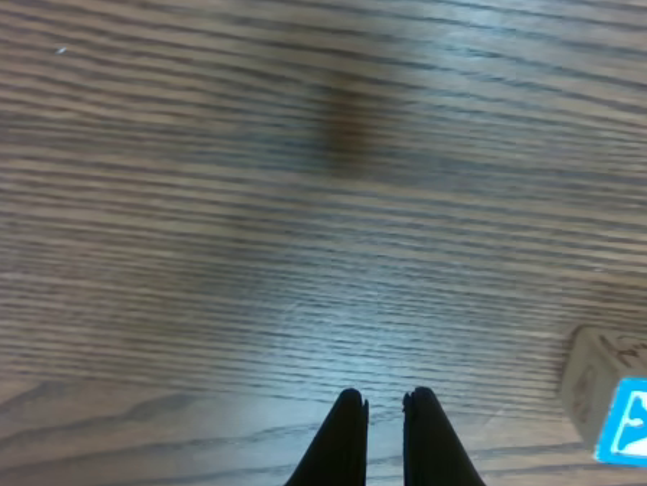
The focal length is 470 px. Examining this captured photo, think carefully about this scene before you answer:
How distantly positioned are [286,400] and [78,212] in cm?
9.0

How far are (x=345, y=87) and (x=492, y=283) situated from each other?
76 mm

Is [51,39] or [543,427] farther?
[543,427]

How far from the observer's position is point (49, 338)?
0.168 metres

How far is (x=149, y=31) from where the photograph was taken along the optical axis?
0.135m

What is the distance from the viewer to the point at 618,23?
12.0 centimetres

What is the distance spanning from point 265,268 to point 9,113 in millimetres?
85

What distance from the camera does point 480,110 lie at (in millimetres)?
131

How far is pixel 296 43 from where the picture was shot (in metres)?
0.131

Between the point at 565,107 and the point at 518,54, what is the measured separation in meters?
0.021

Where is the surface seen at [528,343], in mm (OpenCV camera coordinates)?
(69, 34, 151)

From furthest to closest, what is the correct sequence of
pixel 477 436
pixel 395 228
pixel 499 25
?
1. pixel 477 436
2. pixel 395 228
3. pixel 499 25

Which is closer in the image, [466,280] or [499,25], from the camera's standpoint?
[499,25]

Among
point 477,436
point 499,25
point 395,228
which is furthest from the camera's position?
point 477,436

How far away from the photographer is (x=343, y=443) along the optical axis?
7.0 cm

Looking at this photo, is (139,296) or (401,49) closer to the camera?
(401,49)

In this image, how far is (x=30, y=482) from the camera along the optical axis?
188mm

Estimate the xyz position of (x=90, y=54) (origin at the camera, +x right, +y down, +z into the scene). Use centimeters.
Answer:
(-6.4, -5.2, 13.8)

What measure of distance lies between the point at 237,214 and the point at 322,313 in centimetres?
4.2

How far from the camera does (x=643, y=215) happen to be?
0.441 feet

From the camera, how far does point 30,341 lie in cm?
16.9

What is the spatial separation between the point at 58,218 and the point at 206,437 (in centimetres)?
9.0

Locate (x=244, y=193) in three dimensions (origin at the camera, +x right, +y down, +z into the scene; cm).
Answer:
(-2.3, -1.5, 14.6)
